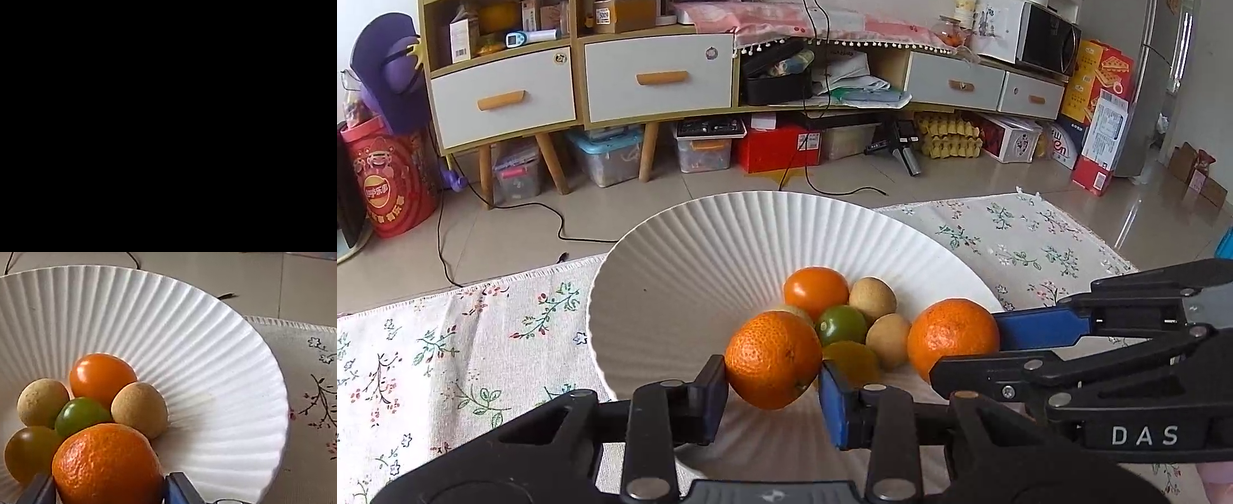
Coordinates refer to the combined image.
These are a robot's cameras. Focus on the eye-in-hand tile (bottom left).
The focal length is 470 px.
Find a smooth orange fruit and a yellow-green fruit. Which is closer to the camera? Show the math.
Smooth orange fruit: at (101, 378), depth ≈ 22.4 cm
Yellow-green fruit: at (31, 450), depth ≈ 19.3 cm
Compare the depths: 19.3 < 22.4
Closer to the camera: yellow-green fruit
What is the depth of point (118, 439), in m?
0.135
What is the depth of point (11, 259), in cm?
118.2
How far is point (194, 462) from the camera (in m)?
0.192
